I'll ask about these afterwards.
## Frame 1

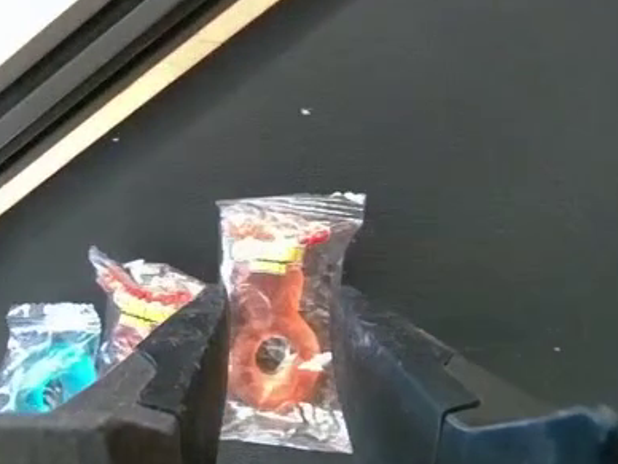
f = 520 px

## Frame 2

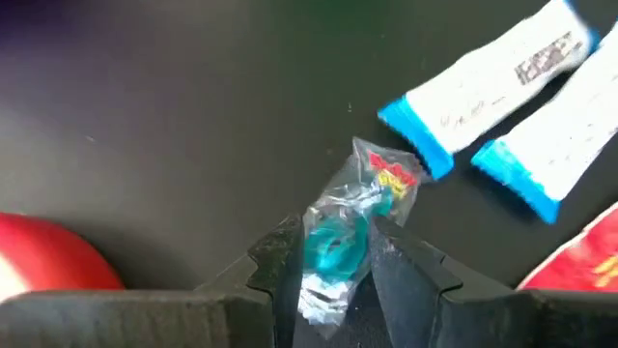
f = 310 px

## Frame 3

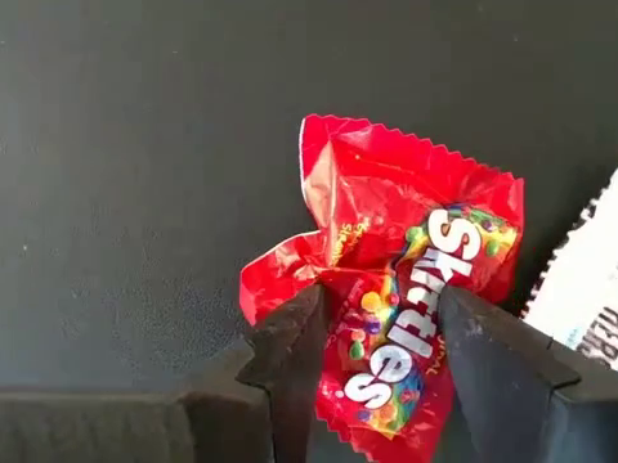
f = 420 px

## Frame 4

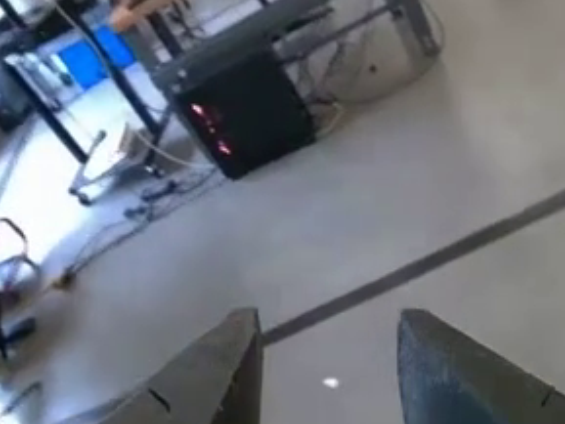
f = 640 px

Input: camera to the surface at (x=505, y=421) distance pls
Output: about 0.068 m
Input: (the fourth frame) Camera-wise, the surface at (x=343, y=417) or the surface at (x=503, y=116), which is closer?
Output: the surface at (x=343, y=417)
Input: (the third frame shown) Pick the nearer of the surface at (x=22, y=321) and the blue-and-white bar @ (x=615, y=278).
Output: the blue-and-white bar @ (x=615, y=278)
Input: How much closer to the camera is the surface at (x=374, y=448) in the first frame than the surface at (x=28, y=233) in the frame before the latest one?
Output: 0.032 m
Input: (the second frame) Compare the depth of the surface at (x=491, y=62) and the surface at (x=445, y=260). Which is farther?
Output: the surface at (x=491, y=62)
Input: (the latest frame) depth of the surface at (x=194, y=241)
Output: about 2.854 m
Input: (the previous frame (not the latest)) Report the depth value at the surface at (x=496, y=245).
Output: about 0.093 m
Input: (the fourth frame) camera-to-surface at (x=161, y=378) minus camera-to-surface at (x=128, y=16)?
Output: about -2.600 m
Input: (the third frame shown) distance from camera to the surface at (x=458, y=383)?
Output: about 0.090 m
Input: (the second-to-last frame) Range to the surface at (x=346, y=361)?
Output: about 0.099 m
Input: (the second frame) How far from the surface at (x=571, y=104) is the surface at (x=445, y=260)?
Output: about 0.083 m
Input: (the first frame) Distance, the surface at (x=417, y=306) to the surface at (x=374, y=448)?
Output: about 0.066 m
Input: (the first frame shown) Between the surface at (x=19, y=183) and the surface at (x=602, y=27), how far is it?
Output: about 0.168 m
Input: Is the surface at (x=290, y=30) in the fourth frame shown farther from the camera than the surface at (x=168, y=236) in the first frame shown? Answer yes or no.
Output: yes
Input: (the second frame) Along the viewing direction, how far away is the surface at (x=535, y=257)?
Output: about 0.108 m
